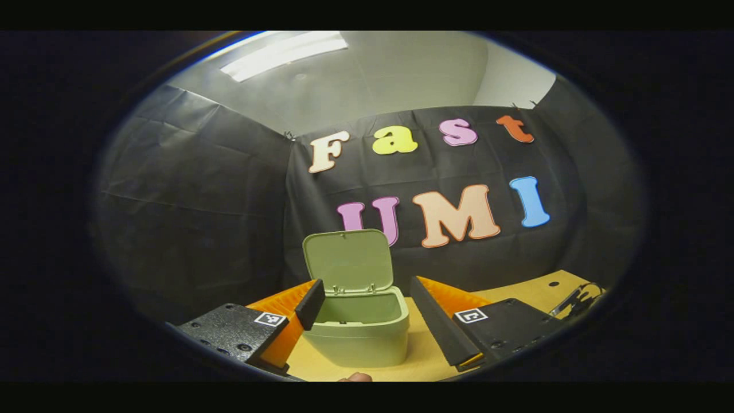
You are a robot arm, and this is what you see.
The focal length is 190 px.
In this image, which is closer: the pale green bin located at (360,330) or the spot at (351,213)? It's the pale green bin located at (360,330).
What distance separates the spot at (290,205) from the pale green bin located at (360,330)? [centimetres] ~93.8 centimetres
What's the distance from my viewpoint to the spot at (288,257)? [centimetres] 94.2 centimetres.
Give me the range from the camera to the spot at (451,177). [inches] The spot at (451,177) sits about 29.4 inches away.
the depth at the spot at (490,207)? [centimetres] Around 64.9 centimetres.
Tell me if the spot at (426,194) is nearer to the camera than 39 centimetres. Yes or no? no
